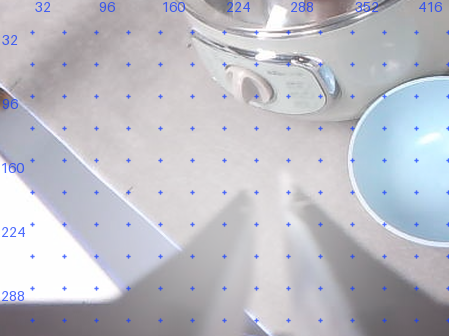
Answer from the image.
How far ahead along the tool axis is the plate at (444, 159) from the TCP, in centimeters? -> 23.5
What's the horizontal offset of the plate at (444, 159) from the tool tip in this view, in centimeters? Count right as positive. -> 12.7
